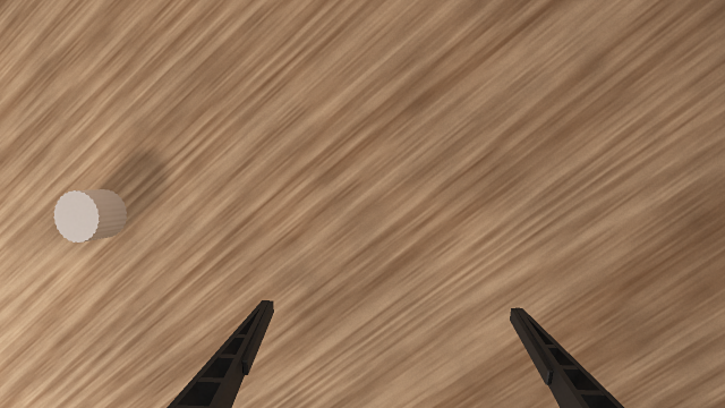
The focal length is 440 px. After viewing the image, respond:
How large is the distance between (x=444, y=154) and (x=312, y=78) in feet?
0.308

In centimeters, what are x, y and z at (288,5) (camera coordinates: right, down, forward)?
(-4.6, -12.3, 27.4)

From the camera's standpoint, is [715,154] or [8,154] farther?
[8,154]

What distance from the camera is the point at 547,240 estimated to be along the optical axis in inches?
9.98

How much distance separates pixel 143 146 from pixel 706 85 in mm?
336

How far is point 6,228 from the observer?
323 millimetres

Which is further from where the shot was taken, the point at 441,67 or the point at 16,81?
the point at 16,81

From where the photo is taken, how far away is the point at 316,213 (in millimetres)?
278

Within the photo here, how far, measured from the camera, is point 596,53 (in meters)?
0.243

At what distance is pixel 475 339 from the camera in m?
0.265

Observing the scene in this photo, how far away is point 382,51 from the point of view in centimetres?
26.5

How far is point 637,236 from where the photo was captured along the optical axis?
9.63 inches

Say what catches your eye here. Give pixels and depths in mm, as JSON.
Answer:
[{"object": "cap", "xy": [90, 214], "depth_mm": 281}]

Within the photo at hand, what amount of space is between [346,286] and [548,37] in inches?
7.32

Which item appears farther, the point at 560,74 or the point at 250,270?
the point at 250,270

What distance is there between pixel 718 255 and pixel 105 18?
1.306ft

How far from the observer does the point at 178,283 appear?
30.0cm

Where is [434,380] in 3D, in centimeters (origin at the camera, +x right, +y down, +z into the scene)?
(4.4, 10.8, 27.1)
